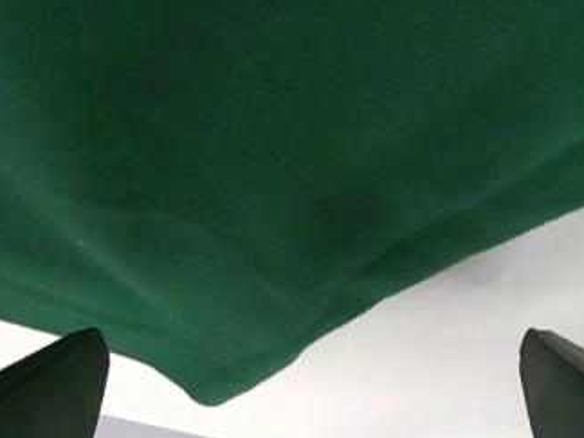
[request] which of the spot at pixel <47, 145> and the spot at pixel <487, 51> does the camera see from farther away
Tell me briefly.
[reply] My answer is the spot at pixel <47, 145>.
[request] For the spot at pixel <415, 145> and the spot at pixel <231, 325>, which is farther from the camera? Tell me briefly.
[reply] The spot at pixel <231, 325>.
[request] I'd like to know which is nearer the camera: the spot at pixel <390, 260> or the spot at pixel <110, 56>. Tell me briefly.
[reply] Looks like the spot at pixel <110, 56>.
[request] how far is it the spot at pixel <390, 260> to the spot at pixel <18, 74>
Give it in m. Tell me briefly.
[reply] Roughly 0.072 metres.
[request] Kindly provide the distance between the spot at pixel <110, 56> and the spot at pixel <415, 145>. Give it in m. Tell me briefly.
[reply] About 0.045 metres.
